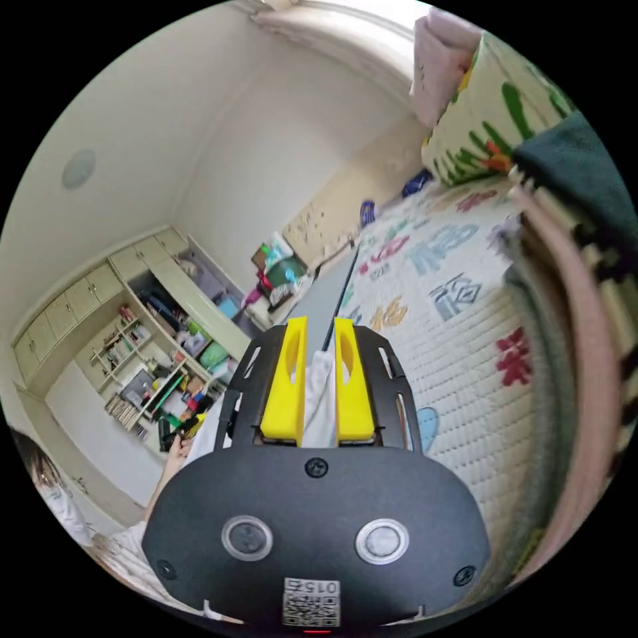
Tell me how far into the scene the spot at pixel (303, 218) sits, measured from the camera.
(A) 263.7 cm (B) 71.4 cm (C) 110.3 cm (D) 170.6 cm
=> (A) 263.7 cm
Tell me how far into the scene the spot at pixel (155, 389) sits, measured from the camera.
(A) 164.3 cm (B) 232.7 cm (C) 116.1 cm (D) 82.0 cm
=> (B) 232.7 cm
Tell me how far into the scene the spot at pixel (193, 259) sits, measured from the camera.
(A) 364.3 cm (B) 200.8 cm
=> (A) 364.3 cm
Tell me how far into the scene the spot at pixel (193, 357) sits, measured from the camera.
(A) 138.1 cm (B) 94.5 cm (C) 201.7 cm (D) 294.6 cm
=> (D) 294.6 cm
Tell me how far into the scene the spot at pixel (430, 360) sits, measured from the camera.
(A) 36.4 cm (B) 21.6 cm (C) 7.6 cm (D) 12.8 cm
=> (B) 21.6 cm
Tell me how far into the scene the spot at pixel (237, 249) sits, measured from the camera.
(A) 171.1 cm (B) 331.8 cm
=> (B) 331.8 cm
